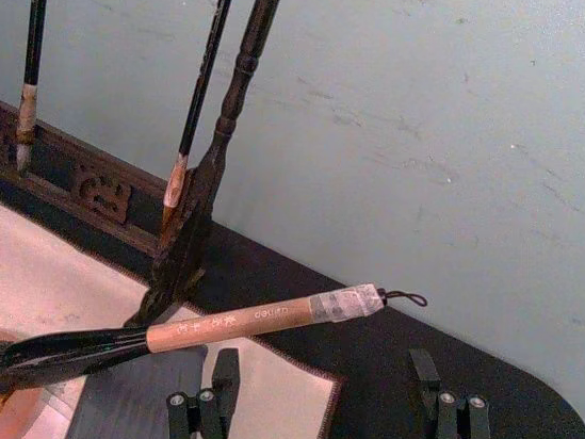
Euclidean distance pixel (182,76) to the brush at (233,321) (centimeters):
34.0
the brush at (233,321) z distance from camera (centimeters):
20.0
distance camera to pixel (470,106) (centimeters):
38.4
